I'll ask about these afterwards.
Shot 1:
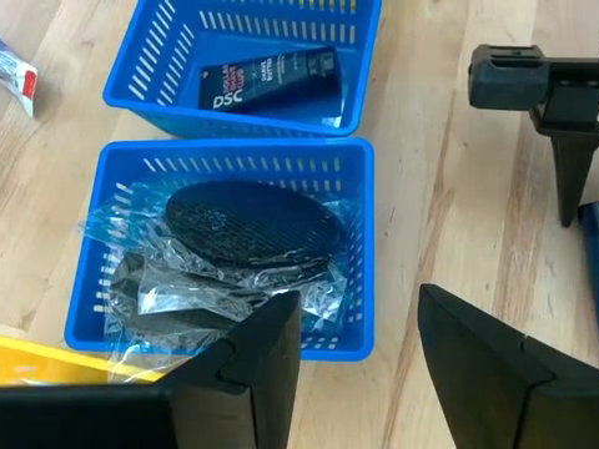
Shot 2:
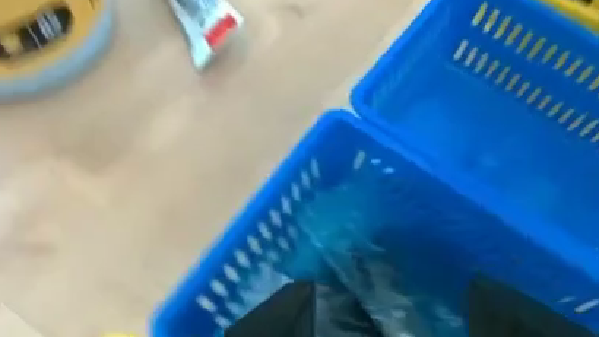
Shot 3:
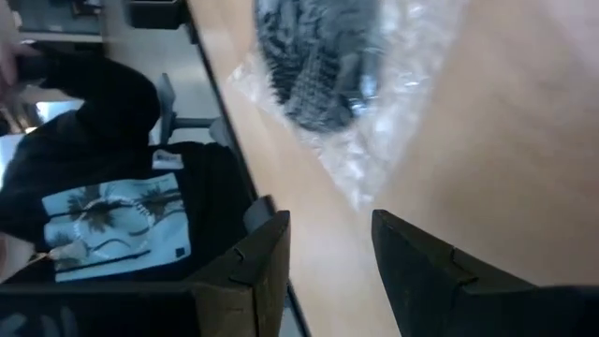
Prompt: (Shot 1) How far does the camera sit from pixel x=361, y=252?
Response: 0.205 m.

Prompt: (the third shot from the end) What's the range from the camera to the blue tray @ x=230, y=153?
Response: 0.226 m, roughly.

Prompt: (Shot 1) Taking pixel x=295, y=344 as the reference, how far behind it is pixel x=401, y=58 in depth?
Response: My estimate is 0.201 m.

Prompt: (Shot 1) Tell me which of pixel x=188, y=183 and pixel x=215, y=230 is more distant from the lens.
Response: Pixel x=188, y=183 is further.

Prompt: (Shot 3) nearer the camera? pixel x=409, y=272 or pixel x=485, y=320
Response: Pixel x=485, y=320 is nearer the lens.

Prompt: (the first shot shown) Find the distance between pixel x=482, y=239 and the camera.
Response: 0.245 m from the camera.

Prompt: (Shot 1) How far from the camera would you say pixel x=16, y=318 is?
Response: I'd estimate 0.272 m.

